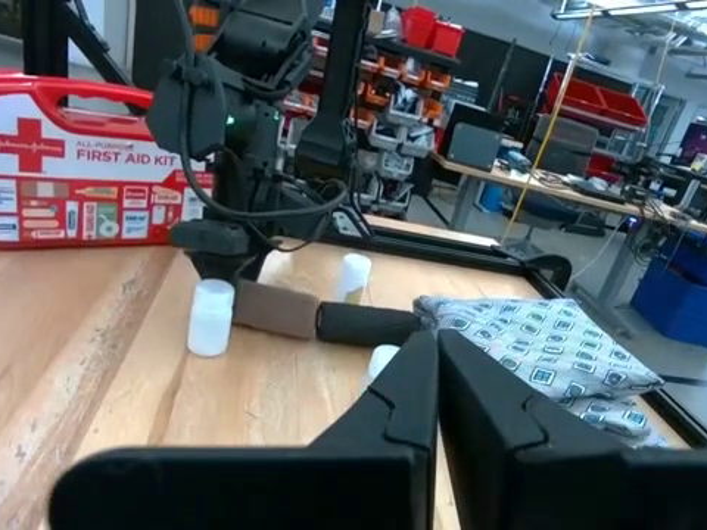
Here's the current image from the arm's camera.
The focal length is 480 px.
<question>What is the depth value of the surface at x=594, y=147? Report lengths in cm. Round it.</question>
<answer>around 337 cm</answer>
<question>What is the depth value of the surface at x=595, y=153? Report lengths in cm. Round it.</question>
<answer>around 351 cm</answer>
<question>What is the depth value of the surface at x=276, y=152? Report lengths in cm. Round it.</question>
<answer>around 44 cm</answer>
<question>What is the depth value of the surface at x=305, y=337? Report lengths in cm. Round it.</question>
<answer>around 48 cm</answer>
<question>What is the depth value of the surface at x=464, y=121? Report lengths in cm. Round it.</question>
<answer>around 230 cm</answer>
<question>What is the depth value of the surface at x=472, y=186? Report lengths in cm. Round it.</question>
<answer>around 272 cm</answer>
